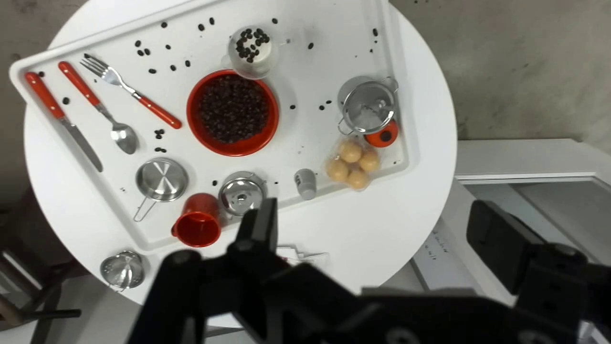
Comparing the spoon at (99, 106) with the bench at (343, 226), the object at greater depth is the bench.
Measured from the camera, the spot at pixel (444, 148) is 73.8 cm away.
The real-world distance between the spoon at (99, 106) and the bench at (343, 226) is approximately 55.4 cm.
